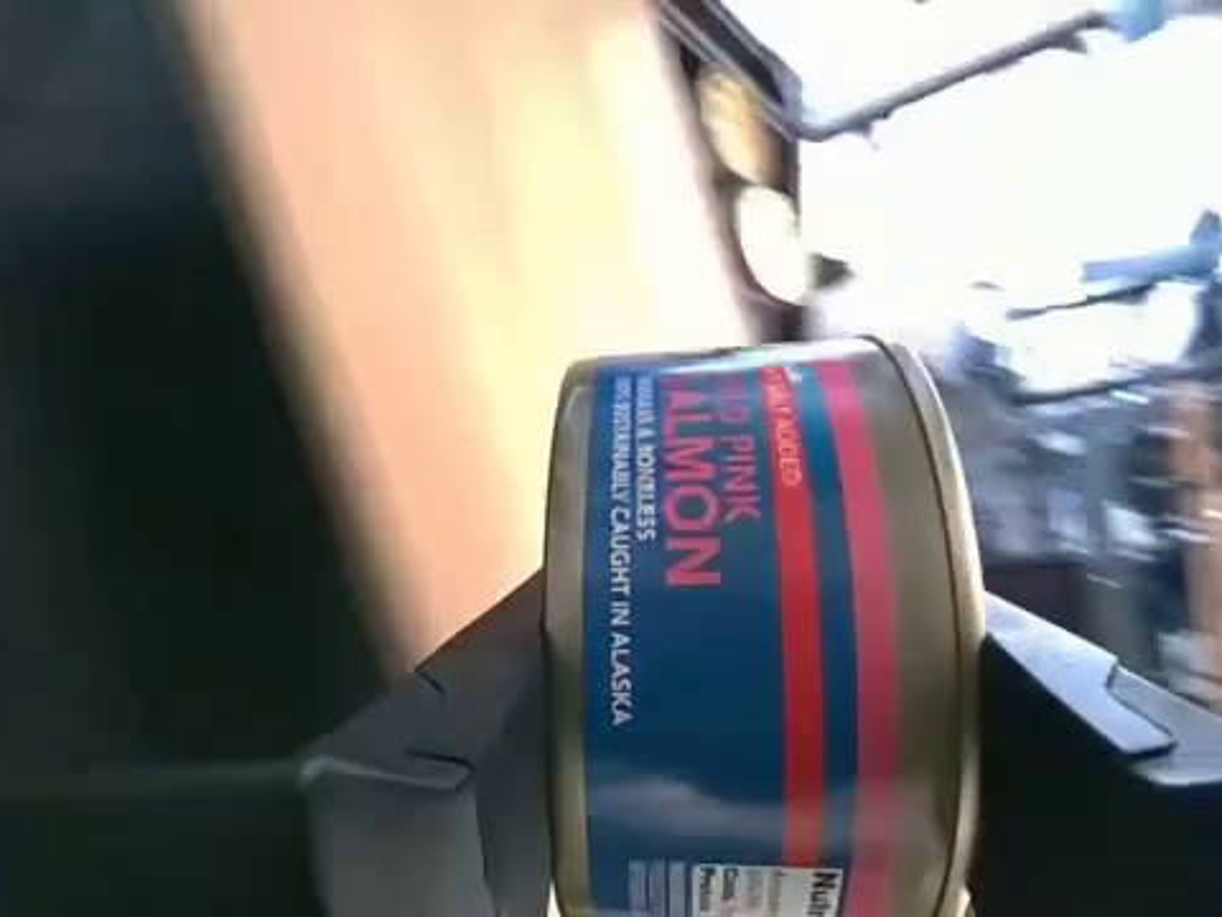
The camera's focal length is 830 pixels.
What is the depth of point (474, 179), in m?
0.25
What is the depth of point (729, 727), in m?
0.08
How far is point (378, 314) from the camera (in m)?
0.22
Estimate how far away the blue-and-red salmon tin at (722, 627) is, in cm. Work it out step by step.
Physical size: about 4.2 cm
Endpoints: (546, 627), (981, 627)
Size in the image = 981 - 546 = 435 px
Distance from the camera = focal length * physical size / size in the image = 830 * 4.2 / 435 = 8.0 cm
